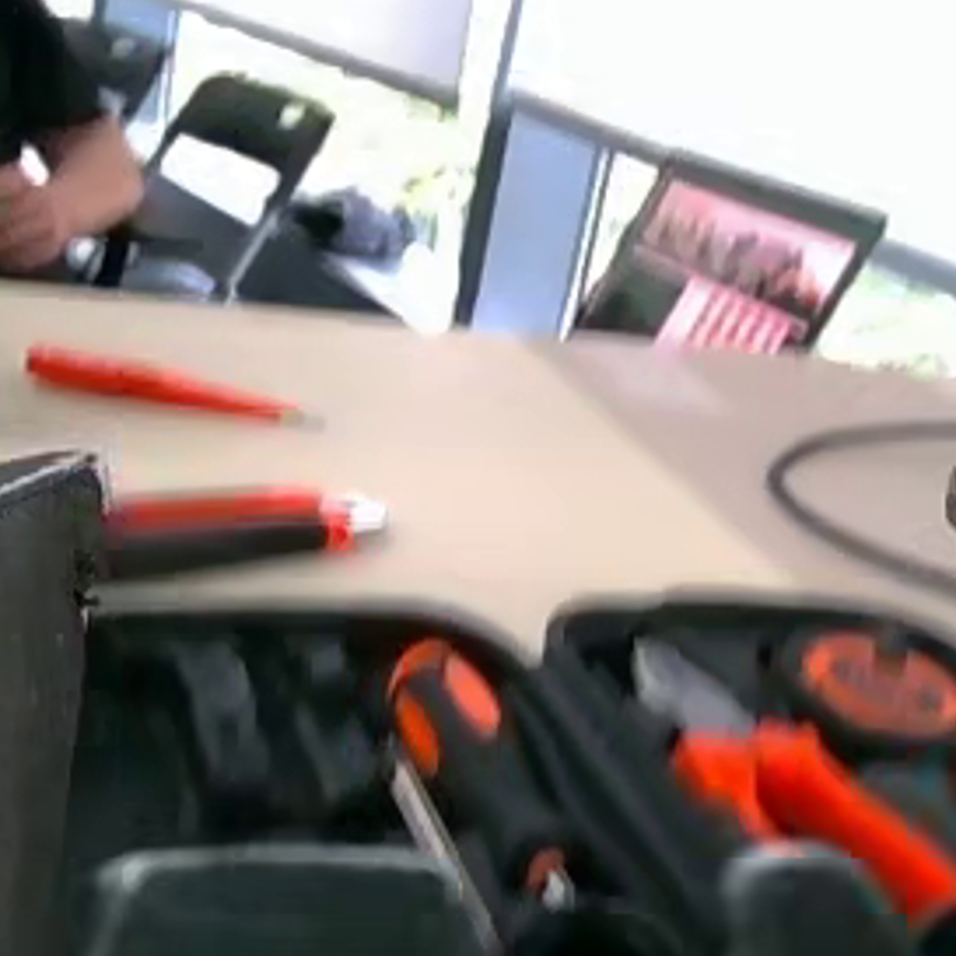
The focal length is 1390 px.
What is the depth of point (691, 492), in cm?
60.0
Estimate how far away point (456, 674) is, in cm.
35.3
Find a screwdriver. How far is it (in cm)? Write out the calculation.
Position in the image: (446, 712)
Opposite edges: (437, 803), (521, 759)
Span in the image = √((521 - 437)² + (803 - 759)²) = 95 px
Actual span ≈ 2.2 cm
Depth = focal length · actual span / span in the image = 1390 · 2.2 / 95 = 32.2 cm
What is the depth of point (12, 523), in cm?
8.2
